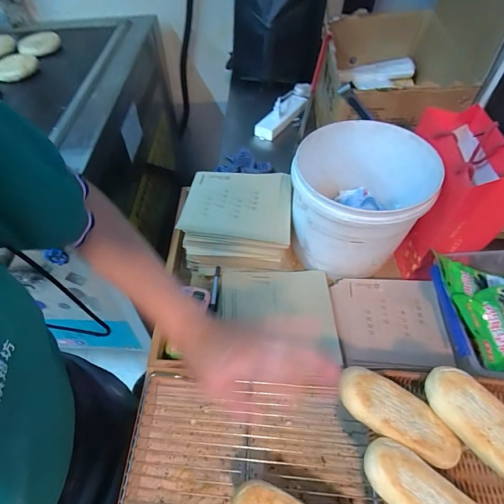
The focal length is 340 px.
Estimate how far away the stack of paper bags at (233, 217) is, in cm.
64.8
